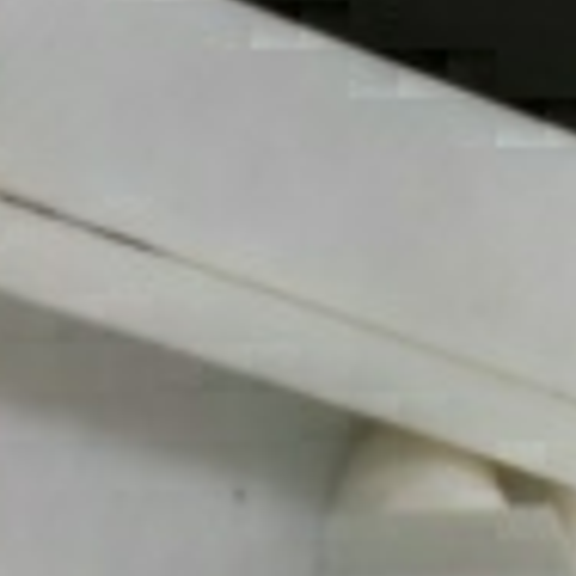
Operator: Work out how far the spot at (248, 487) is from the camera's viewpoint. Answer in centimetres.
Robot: 15.8
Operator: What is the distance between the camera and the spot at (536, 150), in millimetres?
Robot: 128
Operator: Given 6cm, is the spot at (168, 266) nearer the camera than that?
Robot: No
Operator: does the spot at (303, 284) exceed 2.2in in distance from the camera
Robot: Yes
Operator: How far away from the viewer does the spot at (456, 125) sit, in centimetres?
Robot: 12.8
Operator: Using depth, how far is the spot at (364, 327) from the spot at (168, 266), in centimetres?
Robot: 2.6
